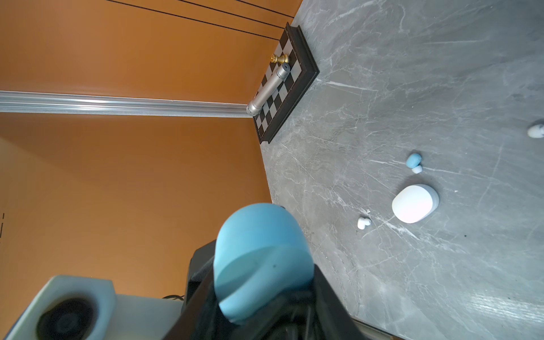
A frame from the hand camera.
Operator: how far behind the spot at pixel x=337, y=243, depth-wise, is the spot at pixel x=51, y=152?
Robot: 12.5 cm
Operator: Give me the range from the camera to the spot at pixel x=200, y=82.
Robot: 70.3 cm
Operator: closest to cam between the spot at pixel x=68, y=210 and the spot at pixel x=357, y=116?
Robot: The spot at pixel x=357, y=116
Operator: Tell me how far it is between the spot at pixel x=190, y=216 and the spot at pixel x=357, y=116.
Robot: 58.5 cm
Operator: Give me the direct distance from the spot at pixel x=337, y=243 to the spot at pixel x=325, y=202.
Robot: 9.0 cm
Operator: How far off is the spot at pixel x=325, y=202 from whoever took this picture?
Robot: 46.9 cm
Operator: Tell me the distance between the camera and the spot at pixel x=190, y=216.
Robot: 66.1 cm
